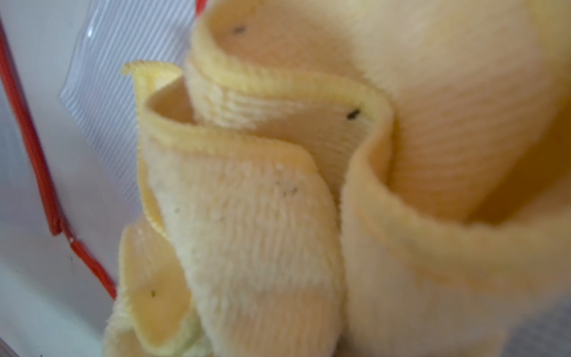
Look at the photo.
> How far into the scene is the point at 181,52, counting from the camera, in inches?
4.3 inches from the camera.
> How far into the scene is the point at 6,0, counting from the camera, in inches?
6.8 inches from the camera.
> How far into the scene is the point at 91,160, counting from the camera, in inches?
6.7 inches from the camera.
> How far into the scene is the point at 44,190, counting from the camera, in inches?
8.0 inches from the camera.
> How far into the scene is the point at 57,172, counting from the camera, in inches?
7.7 inches from the camera.
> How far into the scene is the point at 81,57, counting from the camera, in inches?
5.8 inches from the camera.
